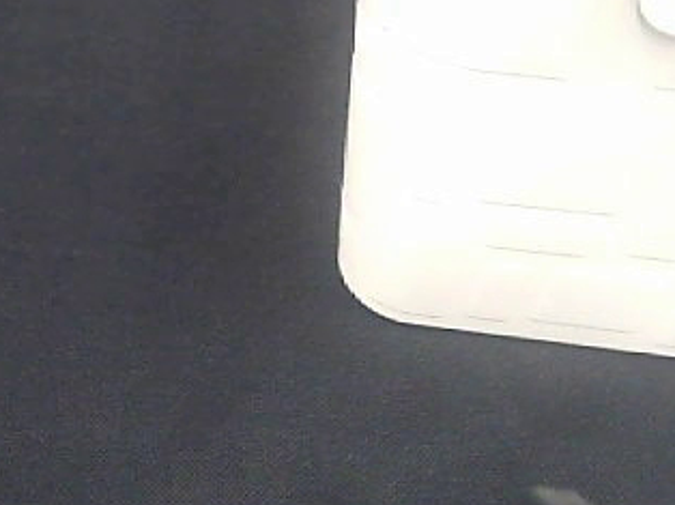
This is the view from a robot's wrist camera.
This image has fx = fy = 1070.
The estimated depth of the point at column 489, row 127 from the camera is 34.6 centimeters.
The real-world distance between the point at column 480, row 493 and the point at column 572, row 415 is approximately 5.3 centimeters.
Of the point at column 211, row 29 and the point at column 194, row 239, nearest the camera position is the point at column 194, row 239.
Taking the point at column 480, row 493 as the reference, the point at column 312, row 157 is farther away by 10.4 centimeters.
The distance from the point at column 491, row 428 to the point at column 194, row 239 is 14.7 centimeters.
